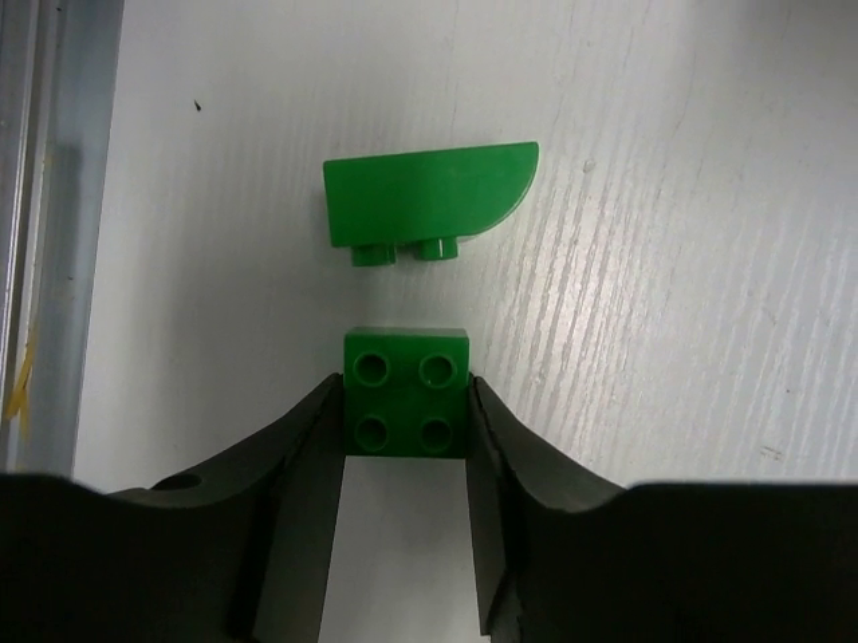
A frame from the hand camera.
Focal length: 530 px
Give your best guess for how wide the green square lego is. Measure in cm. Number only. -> 2.9
